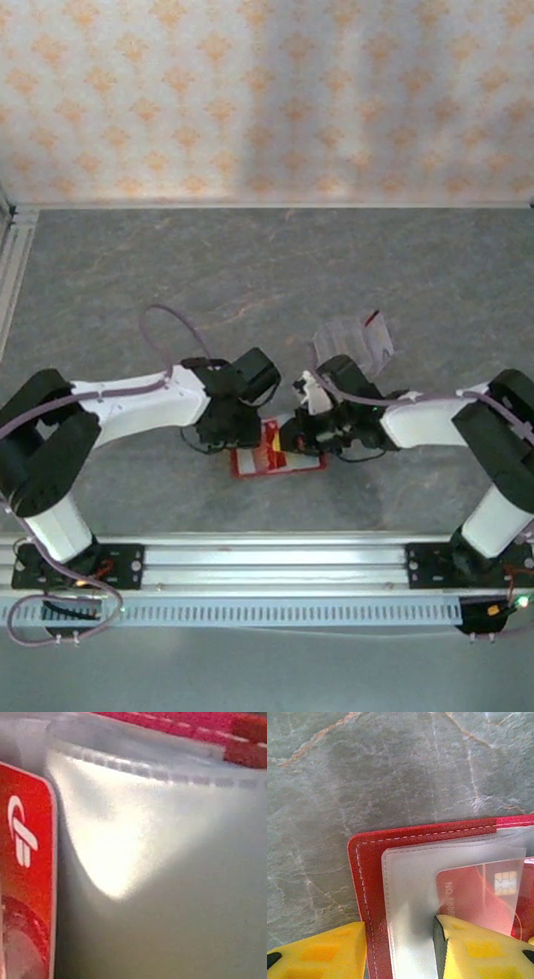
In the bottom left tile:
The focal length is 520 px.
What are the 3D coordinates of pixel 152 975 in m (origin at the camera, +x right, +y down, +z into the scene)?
(0.002, 0.018, 0.075)

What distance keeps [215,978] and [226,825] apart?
0.065ft

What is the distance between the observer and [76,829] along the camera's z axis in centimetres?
7.4

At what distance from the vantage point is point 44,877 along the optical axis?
0.077 metres

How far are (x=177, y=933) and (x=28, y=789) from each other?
0.096ft

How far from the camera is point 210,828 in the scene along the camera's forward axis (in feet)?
0.210

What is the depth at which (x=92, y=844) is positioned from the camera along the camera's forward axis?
7.4cm

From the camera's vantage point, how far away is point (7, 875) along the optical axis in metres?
0.084

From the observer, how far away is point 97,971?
81mm

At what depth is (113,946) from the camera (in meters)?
0.077

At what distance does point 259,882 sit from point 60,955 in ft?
0.122

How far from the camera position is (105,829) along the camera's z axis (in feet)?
0.235

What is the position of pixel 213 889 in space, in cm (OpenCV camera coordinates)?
(0.9, 0.5, 6.6)

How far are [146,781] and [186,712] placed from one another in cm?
1.1

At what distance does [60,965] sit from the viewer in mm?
86

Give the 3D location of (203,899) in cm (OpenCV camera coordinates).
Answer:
(0.8, 0.7, 6.7)

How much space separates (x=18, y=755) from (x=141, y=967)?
3.8cm
